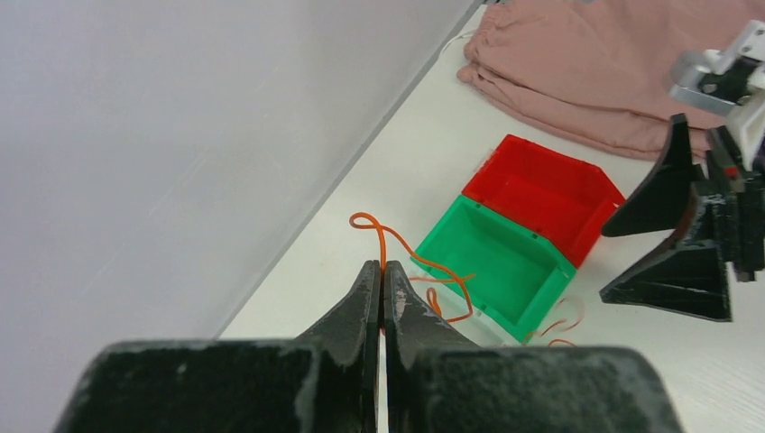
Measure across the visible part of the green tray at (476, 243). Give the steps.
Physical size ≈ 18.4 cm
Opposite edges: (442, 218), (552, 306)
Size in pixels = √((552 - 442)² + (306 - 218)²) = 141 px
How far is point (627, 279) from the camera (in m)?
0.288
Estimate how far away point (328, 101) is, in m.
0.701
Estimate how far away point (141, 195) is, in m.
0.527
